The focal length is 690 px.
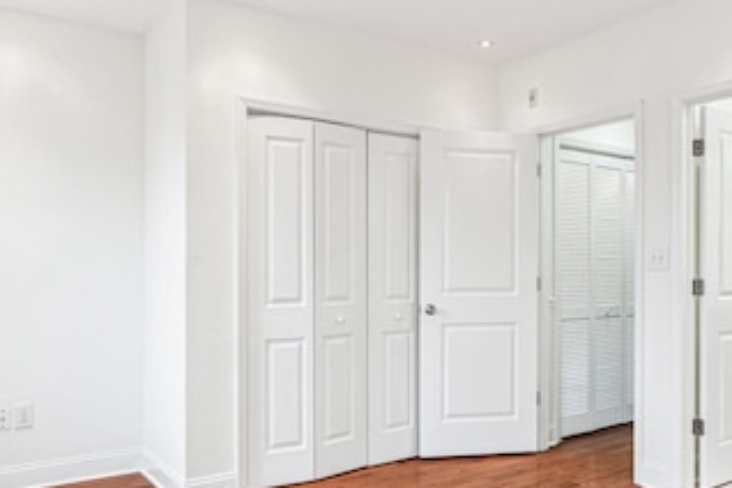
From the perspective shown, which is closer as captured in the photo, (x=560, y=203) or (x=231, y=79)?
(x=231, y=79)

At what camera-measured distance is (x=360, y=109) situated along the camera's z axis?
418 cm

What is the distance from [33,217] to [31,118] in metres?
0.55

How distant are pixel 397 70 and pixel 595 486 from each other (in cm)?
273

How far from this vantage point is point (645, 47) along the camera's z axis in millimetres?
3678

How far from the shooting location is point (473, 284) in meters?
4.34

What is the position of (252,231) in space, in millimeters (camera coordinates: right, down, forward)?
(-596, -62, 3822)

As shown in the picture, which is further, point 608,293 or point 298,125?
point 608,293

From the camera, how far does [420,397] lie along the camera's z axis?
434 cm

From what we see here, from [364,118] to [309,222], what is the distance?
28.7 inches

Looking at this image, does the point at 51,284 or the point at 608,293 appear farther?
the point at 608,293

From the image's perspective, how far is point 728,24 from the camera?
326cm

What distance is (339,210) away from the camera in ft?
13.5

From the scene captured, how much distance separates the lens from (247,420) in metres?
3.74

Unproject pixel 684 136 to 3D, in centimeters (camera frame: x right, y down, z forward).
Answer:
(167, -56, 346)

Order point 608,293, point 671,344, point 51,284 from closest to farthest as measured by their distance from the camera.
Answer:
point 671,344
point 51,284
point 608,293

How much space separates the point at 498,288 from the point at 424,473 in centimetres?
123

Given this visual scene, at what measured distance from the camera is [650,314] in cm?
359

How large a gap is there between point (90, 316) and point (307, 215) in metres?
1.40

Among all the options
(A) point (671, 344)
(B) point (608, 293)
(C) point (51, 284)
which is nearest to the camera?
(A) point (671, 344)

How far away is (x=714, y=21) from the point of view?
10.9 feet

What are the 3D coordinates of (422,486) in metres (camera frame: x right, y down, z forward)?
(0.32, 1.35, 3.75)

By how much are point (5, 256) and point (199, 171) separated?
1.21 m
